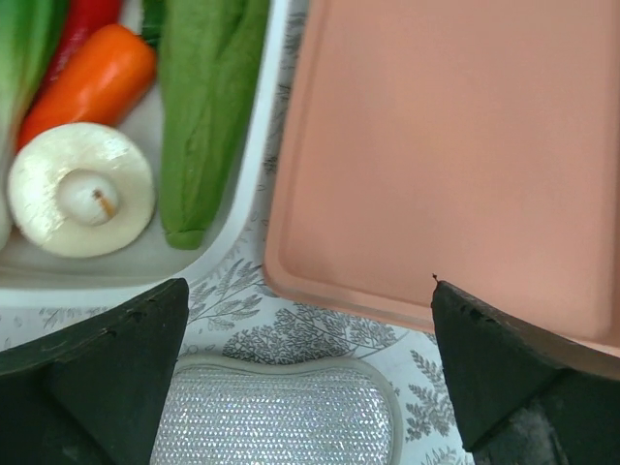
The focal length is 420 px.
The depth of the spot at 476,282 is 10.1 inches.
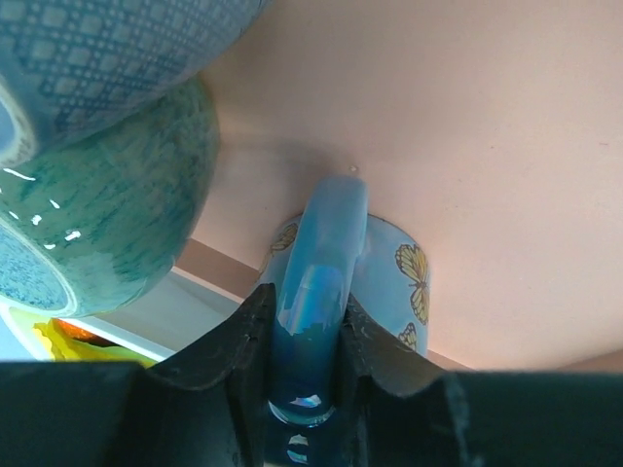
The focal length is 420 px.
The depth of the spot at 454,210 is 6.8 inches.
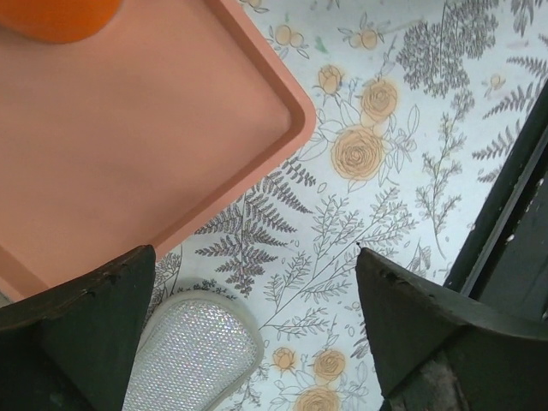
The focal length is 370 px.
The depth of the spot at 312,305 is 11.6 inches.
